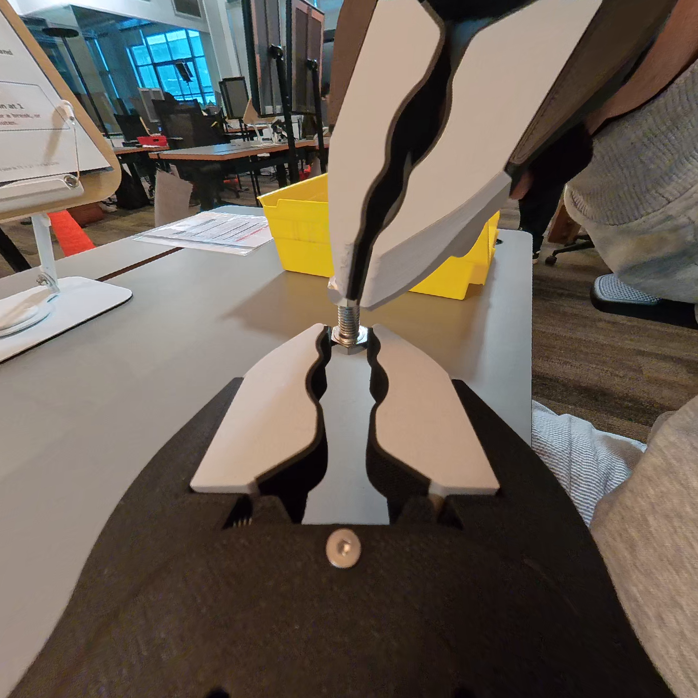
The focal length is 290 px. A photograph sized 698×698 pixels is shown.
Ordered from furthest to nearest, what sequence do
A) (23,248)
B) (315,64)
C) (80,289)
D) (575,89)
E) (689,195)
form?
1. (23,248)
2. (315,64)
3. (80,289)
4. (689,195)
5. (575,89)

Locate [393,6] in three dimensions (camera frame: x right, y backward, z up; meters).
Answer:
(0.014, -0.089, 0.104)

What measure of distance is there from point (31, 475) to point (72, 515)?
0.178 feet

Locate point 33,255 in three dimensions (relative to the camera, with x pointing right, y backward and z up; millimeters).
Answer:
(-2884, -2681, 854)

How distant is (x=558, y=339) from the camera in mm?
1438

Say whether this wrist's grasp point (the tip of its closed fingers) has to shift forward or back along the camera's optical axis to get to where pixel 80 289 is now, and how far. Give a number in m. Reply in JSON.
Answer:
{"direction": "forward", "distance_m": 0.270}

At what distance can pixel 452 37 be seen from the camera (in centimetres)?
8.9

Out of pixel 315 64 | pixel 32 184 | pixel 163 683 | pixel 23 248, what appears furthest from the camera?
pixel 23 248

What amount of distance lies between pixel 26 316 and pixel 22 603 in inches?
13.38

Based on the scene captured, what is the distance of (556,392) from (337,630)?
141.4 cm

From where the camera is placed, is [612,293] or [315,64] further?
[315,64]

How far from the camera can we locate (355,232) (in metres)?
0.10

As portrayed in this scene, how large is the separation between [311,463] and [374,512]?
0.12 m

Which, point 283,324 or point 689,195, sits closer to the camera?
point 689,195

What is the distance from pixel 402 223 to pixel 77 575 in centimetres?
23.2

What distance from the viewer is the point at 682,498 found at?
0.15 m

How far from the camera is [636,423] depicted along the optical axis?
41.17 inches

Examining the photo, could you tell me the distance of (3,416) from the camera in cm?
24.2

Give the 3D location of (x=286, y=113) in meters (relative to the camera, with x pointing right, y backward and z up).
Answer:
(-0.214, -1.006, 0.808)

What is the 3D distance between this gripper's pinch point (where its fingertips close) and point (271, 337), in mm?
188

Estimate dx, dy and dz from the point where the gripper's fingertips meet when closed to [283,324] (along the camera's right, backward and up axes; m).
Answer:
(-0.073, -0.189, 0.018)

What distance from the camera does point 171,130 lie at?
9.474ft

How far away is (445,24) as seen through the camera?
0.09 metres

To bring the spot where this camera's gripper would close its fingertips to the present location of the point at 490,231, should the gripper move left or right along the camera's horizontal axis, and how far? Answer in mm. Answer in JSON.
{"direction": "right", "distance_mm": 171}

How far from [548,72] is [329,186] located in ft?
0.21

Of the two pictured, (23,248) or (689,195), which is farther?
(23,248)

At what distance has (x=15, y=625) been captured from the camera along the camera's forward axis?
0.14 metres
